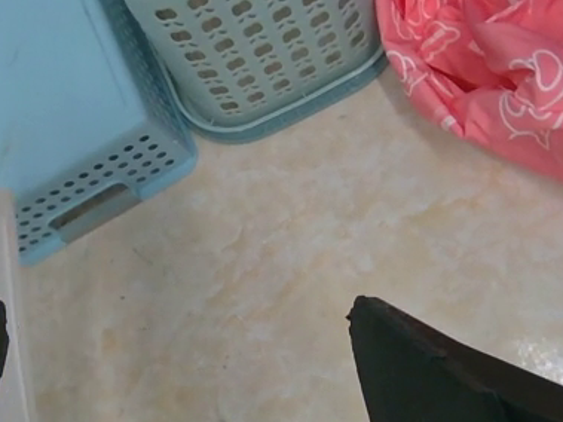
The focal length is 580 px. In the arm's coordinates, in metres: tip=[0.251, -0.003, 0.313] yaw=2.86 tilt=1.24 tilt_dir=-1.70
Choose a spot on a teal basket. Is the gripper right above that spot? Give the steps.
Teal basket: at (55, 107)
Spot straight below the gripper: (352, 385)
Gap right in the image: about -0.205 m
Gap up in the image: about 0.216 m
Image right, in the arm's axes = (cos(yaw), sin(yaw)) = (cos(2.86), sin(2.86)) = (-0.961, 0.278)
Image up, in the arm's axes = (-sin(yaw), cos(yaw)) = (-0.278, -0.961)
Move = gap right * image right + gap up * image up = -0.205 * (-0.961, 0.278) + 0.216 * (-0.278, -0.961) = (0.137, -0.265) m
New position = tip + move = (0.251, -0.003) + (0.137, -0.265) = (0.388, -0.268) m
Distance to move = sqrt(0.137^2 + (-0.265)^2) = 0.298 m
Lined up (within 0.02 m)? 0.298 >= 0.02, so no
